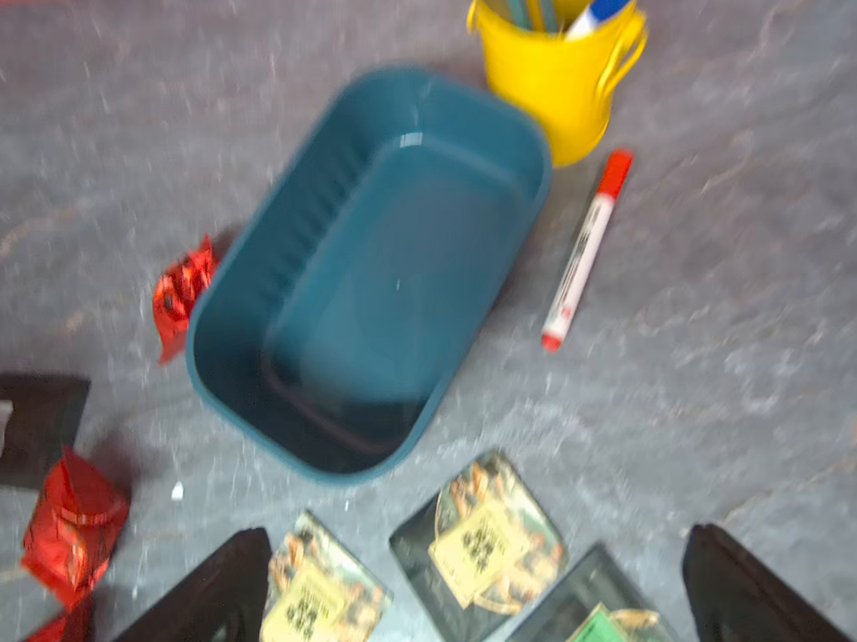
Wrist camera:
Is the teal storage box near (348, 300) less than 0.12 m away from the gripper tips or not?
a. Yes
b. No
b
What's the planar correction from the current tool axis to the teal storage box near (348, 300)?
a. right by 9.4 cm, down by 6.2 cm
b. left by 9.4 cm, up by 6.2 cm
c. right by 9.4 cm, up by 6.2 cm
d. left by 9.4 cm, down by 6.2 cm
d
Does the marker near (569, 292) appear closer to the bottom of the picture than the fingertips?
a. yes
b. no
b
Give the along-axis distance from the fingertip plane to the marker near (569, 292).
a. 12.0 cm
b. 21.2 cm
b
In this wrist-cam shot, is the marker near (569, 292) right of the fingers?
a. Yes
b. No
a
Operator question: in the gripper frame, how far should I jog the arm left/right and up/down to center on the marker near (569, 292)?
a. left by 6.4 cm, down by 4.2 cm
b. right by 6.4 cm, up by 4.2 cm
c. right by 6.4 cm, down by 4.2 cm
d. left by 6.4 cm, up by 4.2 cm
c
